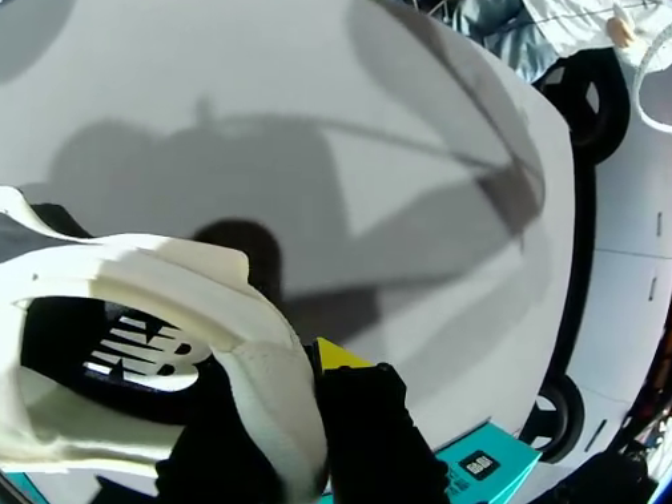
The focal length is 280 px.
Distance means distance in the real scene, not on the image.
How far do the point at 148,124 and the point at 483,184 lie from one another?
13.70 inches

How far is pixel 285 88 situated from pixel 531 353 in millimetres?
598

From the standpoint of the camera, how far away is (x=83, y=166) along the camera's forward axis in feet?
0.449

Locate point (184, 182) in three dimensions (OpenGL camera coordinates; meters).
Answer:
(-0.106, 0.048, -0.174)

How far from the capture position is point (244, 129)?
187 millimetres

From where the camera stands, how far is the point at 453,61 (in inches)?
10.61

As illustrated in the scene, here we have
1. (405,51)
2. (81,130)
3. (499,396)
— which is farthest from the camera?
(499,396)

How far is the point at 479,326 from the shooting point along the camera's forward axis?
1.081 feet

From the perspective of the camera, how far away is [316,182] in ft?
0.706

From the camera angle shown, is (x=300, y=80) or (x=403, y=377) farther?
(x=403, y=377)

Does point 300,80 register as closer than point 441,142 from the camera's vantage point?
Yes

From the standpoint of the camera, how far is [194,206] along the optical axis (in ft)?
0.588

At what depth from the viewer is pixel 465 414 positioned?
35.7 cm

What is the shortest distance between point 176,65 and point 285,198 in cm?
14.2

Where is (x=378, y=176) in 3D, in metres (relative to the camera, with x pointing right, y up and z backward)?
(0.038, 0.066, -0.238)

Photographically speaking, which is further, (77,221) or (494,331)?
(494,331)

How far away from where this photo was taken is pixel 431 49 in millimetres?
254

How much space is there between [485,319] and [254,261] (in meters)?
0.304

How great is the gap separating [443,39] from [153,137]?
13.56 inches

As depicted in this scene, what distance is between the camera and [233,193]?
7.48 inches

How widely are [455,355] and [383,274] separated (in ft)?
0.551

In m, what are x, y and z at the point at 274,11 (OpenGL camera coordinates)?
(-0.050, 0.215, -0.179)

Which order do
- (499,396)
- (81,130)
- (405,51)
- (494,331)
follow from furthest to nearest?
(499,396) → (494,331) → (405,51) → (81,130)
